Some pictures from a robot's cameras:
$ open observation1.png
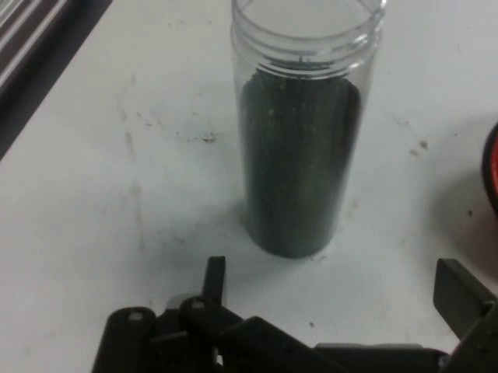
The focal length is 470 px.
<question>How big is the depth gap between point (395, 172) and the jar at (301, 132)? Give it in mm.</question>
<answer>Looks like 140 mm.</answer>
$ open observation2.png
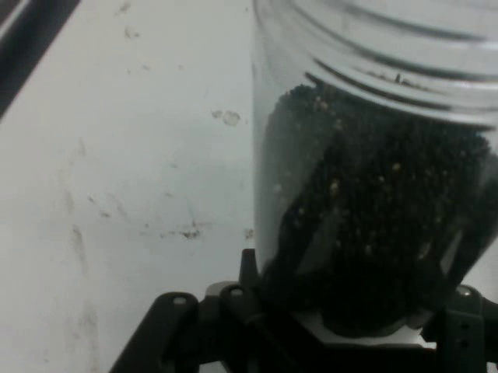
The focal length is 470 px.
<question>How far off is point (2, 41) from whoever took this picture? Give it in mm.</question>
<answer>Point (2, 41) sits about 507 mm away.</answer>
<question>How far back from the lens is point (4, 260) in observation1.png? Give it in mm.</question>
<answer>The depth is 324 mm.</answer>
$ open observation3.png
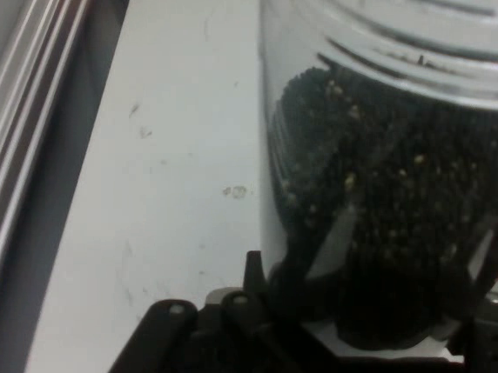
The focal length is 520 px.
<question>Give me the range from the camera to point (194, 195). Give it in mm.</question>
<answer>The depth is 448 mm.</answer>
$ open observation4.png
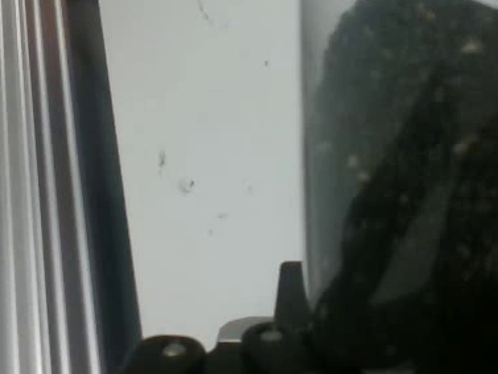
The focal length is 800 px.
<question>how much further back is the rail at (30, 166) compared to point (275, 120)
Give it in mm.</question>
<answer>About 237 mm further away.</answer>
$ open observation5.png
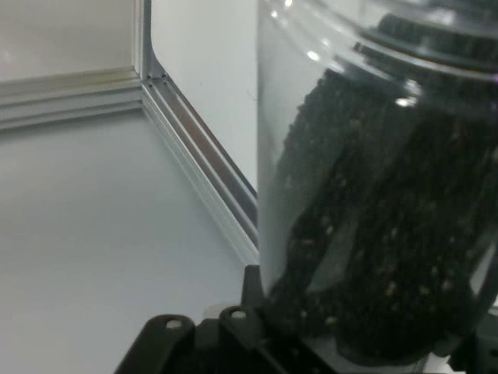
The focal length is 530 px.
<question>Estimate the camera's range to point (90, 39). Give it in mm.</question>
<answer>Close to 1156 mm.</answer>
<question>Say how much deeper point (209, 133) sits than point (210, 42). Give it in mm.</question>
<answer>I'd say 273 mm.</answer>
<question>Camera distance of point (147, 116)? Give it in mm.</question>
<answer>The depth is 995 mm.</answer>
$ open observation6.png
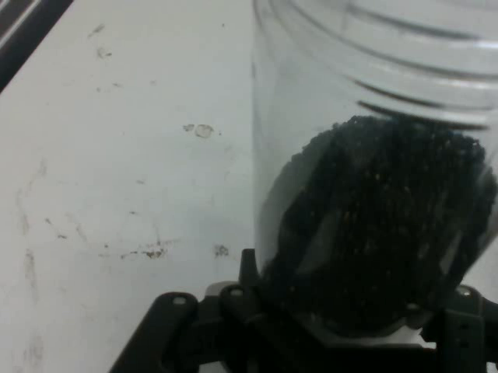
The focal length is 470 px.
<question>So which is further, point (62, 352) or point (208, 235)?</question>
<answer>Point (208, 235) is further away.</answer>
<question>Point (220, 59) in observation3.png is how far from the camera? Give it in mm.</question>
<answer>Its depth is about 534 mm.</answer>
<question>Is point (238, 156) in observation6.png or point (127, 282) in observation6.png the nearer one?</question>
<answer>That would be point (127, 282) in observation6.png.</answer>
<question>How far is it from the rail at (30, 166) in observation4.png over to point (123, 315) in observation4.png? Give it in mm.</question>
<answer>Close to 160 mm.</answer>
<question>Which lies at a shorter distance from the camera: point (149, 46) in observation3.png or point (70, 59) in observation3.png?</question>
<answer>It looks like point (149, 46) in observation3.png is nearer.</answer>
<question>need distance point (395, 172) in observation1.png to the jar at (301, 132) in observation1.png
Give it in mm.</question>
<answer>My estimate is 165 mm.</answer>
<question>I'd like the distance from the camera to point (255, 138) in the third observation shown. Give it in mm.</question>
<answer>466 mm.</answer>
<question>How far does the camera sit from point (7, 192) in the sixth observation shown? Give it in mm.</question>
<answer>It's roughly 281 mm from the lens.</answer>
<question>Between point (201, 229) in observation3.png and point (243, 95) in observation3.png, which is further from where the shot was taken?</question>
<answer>I think point (243, 95) in observation3.png.</answer>
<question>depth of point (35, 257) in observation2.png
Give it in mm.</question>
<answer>About 268 mm from the camera.</answer>
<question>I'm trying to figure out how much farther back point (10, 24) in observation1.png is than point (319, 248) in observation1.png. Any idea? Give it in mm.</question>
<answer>218 mm farther.</answer>
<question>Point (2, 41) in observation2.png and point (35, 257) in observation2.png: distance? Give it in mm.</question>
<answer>It's about 341 mm.</answer>
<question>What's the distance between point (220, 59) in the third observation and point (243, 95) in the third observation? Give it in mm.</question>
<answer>Best guess: 60 mm.</answer>
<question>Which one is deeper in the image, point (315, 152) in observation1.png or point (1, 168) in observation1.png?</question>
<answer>It would be point (1, 168) in observation1.png.</answer>
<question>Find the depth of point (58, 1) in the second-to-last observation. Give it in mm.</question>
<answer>The camera is 1202 mm from point (58, 1) in the second-to-last observation.</answer>
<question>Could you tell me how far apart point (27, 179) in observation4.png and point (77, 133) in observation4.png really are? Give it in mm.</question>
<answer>Straight line: 86 mm.</answer>
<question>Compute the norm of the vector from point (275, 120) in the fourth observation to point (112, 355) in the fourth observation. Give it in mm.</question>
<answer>The distance is about 281 mm.</answer>
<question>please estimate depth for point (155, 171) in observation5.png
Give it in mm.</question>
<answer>It's about 892 mm away.</answer>
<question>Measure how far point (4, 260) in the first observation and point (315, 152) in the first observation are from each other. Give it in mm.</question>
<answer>They're about 232 mm apart.</answer>
